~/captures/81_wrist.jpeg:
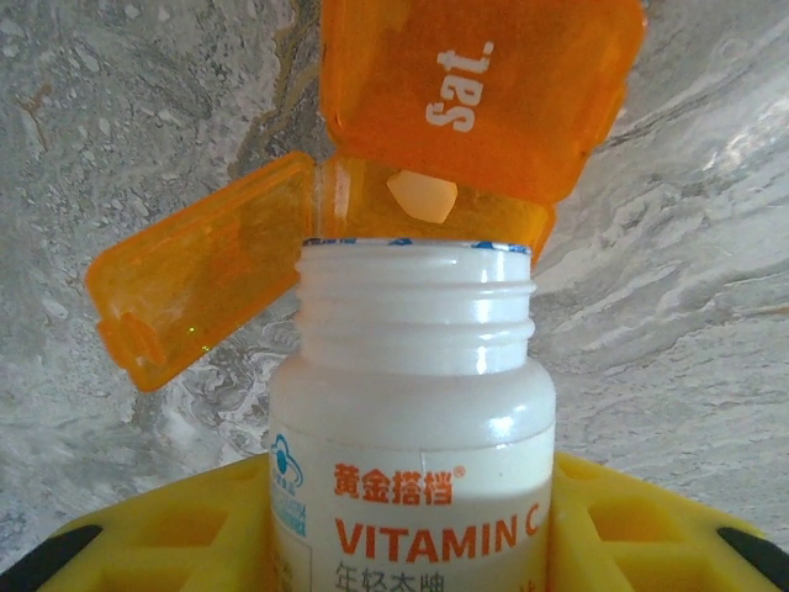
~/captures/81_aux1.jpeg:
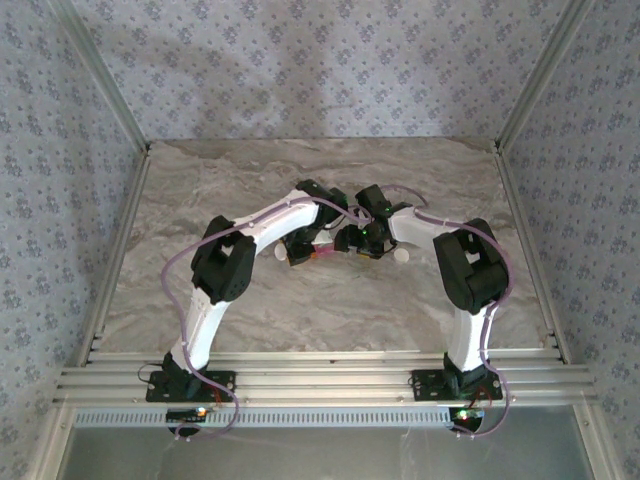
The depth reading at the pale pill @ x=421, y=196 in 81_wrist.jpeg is 76 mm.
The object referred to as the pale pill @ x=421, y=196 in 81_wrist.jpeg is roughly 10 mm long.
